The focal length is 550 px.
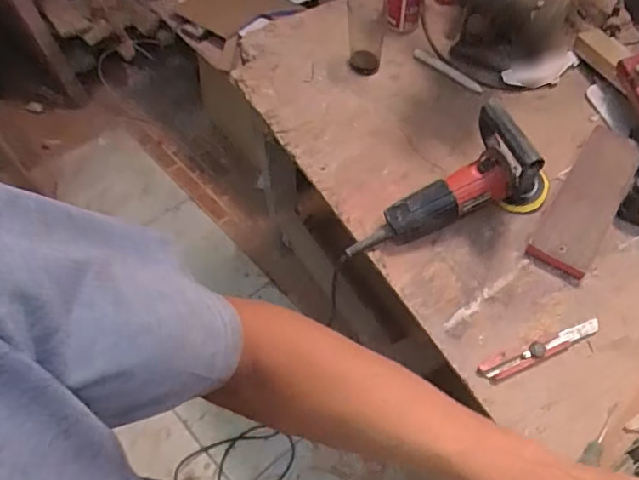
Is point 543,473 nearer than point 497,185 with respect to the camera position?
Yes

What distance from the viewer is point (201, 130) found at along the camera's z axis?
1.798 meters

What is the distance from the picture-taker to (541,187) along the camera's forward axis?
82.8 cm

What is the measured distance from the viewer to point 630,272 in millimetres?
758

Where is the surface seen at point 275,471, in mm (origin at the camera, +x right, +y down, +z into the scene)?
(-95, 551, 1324)

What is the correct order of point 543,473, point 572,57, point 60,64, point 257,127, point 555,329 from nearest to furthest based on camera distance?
1. point 543,473
2. point 555,329
3. point 572,57
4. point 257,127
5. point 60,64

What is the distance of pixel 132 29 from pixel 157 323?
5.583 ft

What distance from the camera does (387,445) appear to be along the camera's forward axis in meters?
0.350

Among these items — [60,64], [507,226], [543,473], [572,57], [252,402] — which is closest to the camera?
[543,473]

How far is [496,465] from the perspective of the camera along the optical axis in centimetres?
33.5

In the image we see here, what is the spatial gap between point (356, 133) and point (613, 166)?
0.432m

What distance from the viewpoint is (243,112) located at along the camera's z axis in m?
1.655

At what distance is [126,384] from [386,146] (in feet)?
2.251

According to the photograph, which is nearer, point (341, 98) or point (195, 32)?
point (341, 98)

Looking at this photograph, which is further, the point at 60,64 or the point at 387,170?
the point at 60,64

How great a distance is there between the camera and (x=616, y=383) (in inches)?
26.43

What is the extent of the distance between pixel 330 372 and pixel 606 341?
0.524 m

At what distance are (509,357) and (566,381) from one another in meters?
0.084

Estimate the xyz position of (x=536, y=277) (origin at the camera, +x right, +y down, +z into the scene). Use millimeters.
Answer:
(325, 55, 769)

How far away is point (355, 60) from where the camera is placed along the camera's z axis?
1.029m

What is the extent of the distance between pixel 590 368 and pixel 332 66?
0.671 m

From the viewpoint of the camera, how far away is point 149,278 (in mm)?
333

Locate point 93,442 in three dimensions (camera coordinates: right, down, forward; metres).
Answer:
(-0.104, 0.097, 0.282)
